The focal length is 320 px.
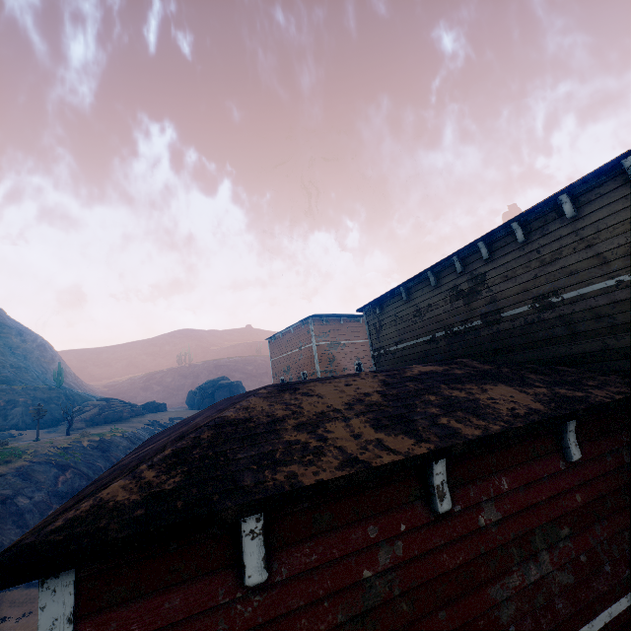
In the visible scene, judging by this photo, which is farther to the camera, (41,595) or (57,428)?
(57,428)

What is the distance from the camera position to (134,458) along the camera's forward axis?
3.99 meters

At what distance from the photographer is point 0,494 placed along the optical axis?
19.9m

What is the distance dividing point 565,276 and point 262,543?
7789mm

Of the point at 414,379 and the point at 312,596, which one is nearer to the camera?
the point at 312,596

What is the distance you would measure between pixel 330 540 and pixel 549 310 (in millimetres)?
7214

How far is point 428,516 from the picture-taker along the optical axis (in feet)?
9.71

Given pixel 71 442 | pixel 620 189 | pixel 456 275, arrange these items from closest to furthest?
pixel 620 189, pixel 456 275, pixel 71 442

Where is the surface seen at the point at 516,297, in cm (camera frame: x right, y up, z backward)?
(501, 46, -788)

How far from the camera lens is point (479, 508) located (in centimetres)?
321

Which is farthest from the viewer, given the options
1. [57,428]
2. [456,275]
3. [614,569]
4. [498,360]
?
[57,428]

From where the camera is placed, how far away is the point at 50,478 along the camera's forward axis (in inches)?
902

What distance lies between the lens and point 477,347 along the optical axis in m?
8.95

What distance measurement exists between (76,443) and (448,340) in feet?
110

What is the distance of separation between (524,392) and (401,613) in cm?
312

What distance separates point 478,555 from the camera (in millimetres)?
3041

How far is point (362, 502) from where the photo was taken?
2.77 metres

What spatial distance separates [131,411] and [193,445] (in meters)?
50.4

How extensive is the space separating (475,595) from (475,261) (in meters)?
7.84

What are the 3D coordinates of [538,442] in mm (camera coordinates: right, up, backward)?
(2663, -1511, -3762)

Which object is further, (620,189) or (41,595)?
(620,189)

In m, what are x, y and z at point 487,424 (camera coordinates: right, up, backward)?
(1.85, -1.17, -3.40)

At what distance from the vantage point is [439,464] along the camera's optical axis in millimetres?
2969
